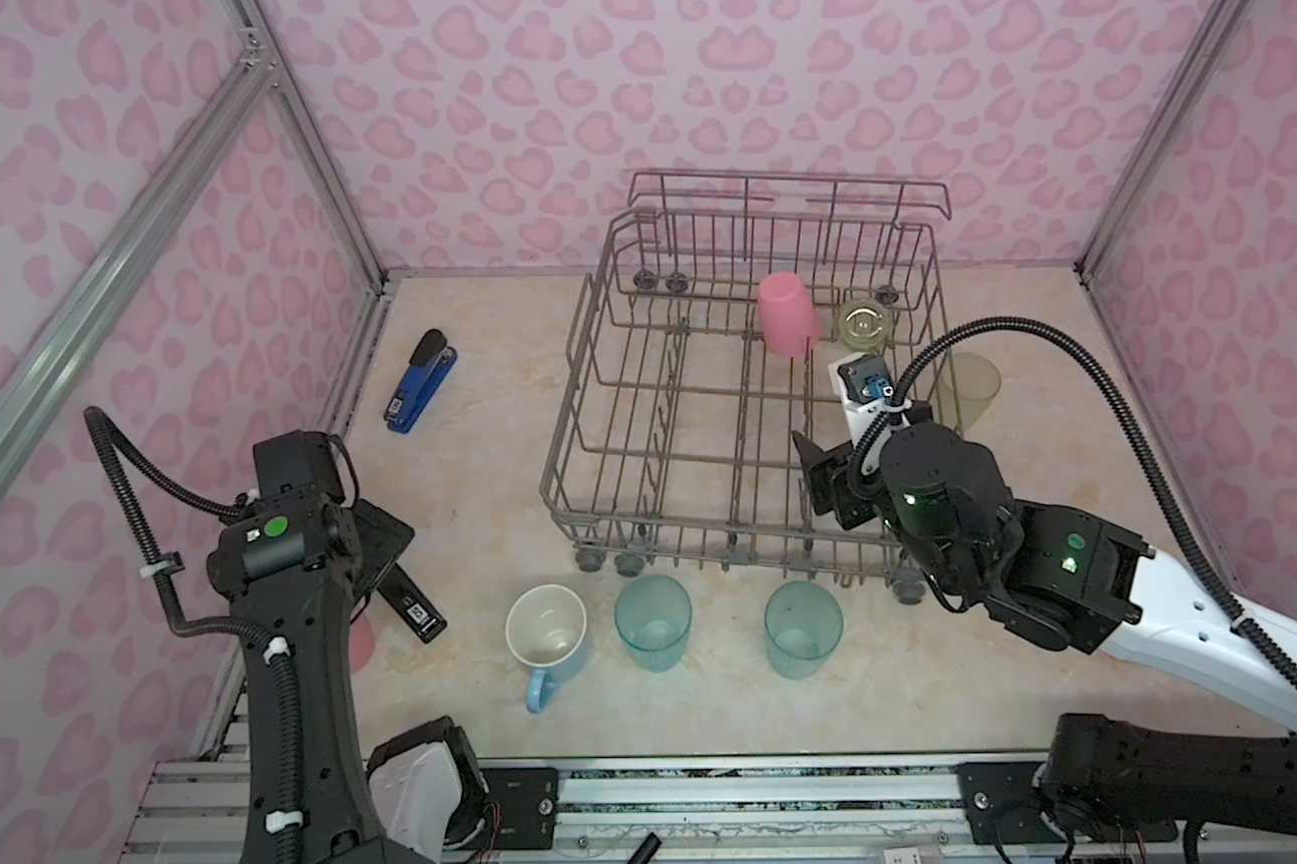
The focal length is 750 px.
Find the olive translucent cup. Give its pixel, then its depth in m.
(976, 376), 0.984 m
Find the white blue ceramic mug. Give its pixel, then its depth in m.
(545, 628), 0.850 m
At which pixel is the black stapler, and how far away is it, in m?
(418, 612), 0.843 m
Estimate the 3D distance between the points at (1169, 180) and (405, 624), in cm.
116.5
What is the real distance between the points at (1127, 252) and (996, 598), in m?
0.901
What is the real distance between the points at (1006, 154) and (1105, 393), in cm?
68.9
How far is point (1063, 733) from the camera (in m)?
0.685
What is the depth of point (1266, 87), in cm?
89.8
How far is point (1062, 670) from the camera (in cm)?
83.4
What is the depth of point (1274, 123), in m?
0.883
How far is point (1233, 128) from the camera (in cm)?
95.2
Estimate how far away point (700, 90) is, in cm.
102.6
